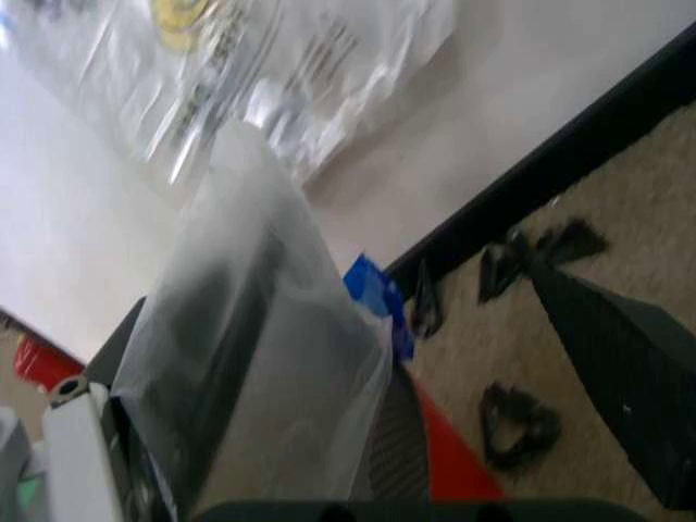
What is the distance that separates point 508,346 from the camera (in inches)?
13.64

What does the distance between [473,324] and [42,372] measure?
949 mm

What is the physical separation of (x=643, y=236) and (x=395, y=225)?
0.787 feet

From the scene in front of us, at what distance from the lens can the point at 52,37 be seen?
32.9 centimetres

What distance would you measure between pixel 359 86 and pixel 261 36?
9.6 centimetres

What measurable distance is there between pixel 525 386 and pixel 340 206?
249 millimetres

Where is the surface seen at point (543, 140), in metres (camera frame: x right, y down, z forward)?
(0.202, -0.094, 0.353)

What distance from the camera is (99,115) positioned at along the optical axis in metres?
0.361

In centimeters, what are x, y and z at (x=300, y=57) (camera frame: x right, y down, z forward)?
(-3.4, -12.5, 28.2)

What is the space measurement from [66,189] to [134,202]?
10.9cm

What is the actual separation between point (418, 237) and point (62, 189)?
0.519m

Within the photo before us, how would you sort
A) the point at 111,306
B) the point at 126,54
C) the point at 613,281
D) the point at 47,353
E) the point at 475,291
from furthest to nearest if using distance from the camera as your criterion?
the point at 47,353
the point at 111,306
the point at 475,291
the point at 126,54
the point at 613,281

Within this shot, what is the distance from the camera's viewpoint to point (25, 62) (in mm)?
337

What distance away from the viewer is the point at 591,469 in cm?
24.9

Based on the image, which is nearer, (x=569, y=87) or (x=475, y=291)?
(x=569, y=87)

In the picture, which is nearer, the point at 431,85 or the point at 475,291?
the point at 431,85

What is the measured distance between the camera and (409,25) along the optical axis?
8.55 inches

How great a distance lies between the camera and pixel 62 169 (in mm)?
498

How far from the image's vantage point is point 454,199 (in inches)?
16.06

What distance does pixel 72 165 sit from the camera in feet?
1.613

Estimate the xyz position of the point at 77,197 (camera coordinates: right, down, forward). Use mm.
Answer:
(-395, -76, 524)

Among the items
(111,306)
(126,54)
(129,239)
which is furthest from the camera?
(111,306)

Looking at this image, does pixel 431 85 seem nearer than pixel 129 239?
Yes
